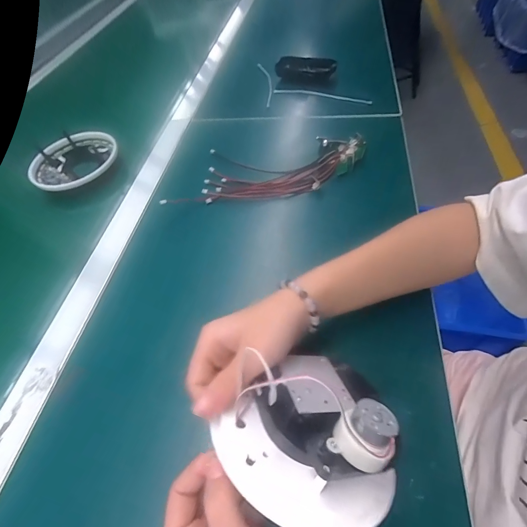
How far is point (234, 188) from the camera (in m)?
0.414
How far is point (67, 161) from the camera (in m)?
0.475
